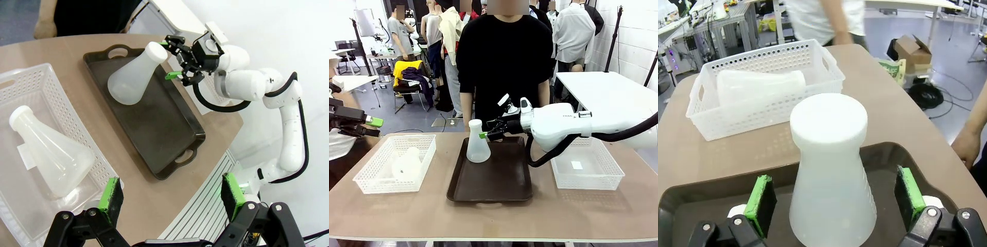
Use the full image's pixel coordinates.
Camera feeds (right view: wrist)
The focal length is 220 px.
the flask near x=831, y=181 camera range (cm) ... 15.0
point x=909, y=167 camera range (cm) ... 29.0
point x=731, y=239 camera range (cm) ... 8.7
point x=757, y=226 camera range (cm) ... 10.1
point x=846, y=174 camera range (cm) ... 15.1
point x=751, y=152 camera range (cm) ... 35.6
